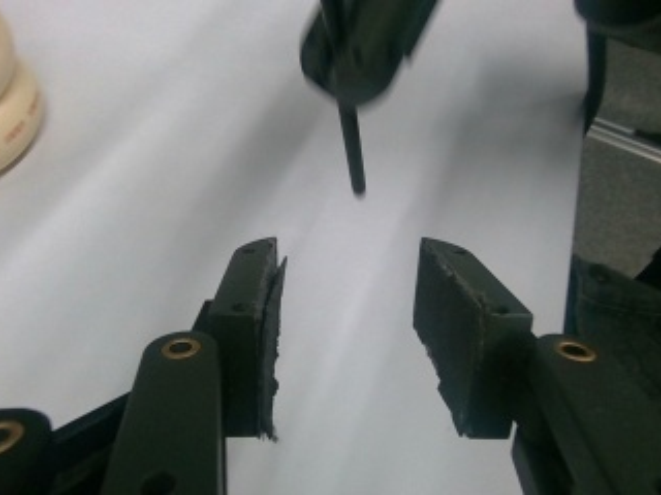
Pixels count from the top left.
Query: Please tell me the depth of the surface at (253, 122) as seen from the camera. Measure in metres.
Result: That's 0.270 metres.
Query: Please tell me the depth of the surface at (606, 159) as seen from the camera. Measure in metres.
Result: That's 1.099 metres.
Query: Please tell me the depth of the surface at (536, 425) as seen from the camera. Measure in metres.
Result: That's 0.070 metres.
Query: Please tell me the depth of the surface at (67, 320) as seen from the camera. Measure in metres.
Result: That's 0.198 metres.
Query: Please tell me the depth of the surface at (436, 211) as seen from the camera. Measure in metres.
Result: That's 0.257 metres.
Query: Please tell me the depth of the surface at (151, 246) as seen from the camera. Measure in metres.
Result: That's 0.221 metres.
